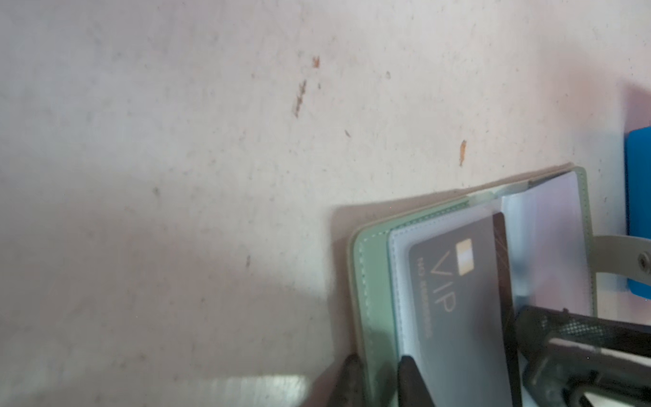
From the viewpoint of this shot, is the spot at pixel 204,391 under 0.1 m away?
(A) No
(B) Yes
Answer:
(B) Yes
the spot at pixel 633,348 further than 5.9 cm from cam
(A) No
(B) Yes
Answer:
(B) Yes
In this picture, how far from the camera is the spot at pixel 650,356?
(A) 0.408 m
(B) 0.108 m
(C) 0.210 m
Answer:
(B) 0.108 m
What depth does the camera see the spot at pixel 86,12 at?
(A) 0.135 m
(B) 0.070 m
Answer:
(B) 0.070 m
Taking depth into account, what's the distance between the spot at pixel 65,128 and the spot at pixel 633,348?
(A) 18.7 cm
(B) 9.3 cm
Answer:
(A) 18.7 cm
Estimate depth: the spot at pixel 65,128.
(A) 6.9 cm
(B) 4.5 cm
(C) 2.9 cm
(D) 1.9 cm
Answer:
(A) 6.9 cm
